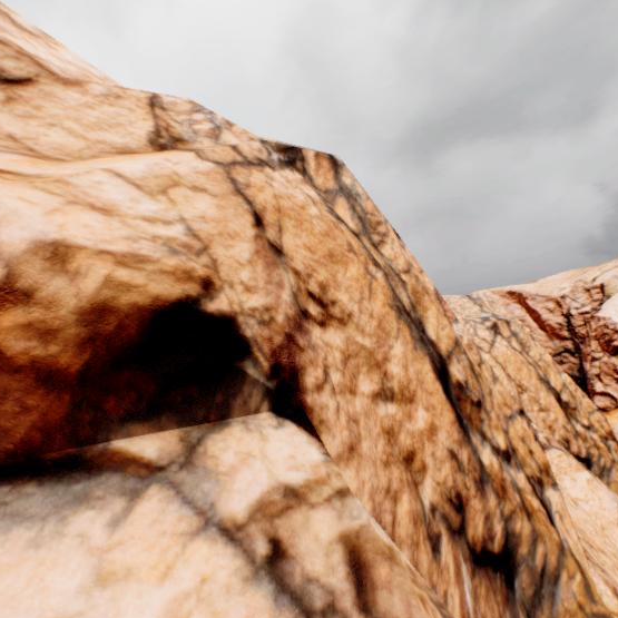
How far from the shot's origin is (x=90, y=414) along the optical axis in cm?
342

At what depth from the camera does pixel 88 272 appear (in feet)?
10.9

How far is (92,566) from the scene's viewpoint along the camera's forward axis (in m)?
2.62

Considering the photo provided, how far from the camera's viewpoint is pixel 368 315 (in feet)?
23.8

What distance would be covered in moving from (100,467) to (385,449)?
4180mm

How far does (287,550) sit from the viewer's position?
284cm

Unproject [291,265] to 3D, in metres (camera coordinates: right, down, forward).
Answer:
(-0.29, -0.74, 6.01)

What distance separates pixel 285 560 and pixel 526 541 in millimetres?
8670

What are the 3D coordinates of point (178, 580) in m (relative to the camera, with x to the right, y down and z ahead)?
(-0.92, 1.92, 2.60)

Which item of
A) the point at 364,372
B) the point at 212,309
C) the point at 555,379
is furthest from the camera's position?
the point at 555,379

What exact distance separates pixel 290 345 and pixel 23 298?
2.86 metres

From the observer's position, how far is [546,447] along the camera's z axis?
908 inches

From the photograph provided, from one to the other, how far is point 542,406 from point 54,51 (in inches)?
1334

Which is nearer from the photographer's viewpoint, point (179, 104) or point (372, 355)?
point (372, 355)

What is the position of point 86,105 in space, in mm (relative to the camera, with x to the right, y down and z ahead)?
(-3749, -3449, 6082)

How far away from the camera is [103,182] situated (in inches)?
166

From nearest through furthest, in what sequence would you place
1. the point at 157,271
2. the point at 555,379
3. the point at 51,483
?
the point at 51,483 → the point at 157,271 → the point at 555,379

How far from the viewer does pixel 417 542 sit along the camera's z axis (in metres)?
5.50

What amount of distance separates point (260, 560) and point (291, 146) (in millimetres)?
8447

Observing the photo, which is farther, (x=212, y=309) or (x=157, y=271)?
(x=212, y=309)

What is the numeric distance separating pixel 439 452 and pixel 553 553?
16.4ft

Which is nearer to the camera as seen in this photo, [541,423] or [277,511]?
[277,511]

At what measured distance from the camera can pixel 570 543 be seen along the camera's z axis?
377 inches
